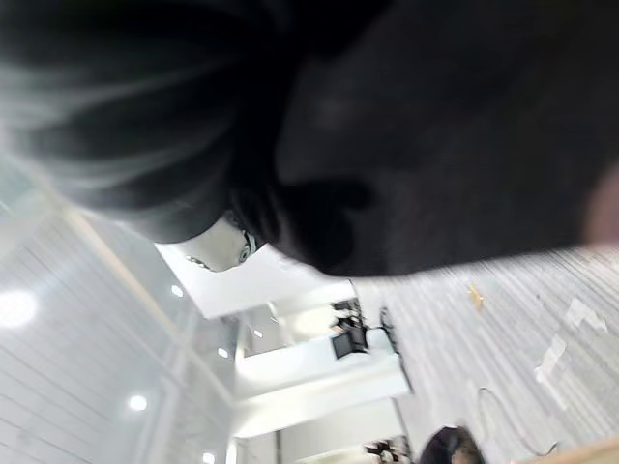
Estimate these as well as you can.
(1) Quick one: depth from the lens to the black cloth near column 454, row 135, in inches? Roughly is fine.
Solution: 4in
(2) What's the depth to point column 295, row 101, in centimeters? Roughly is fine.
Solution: 10cm
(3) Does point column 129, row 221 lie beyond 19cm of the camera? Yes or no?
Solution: no
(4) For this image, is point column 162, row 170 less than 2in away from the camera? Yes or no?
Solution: no
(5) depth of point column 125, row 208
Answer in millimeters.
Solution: 103mm
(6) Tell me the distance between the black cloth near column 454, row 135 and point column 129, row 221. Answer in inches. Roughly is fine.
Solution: 5in
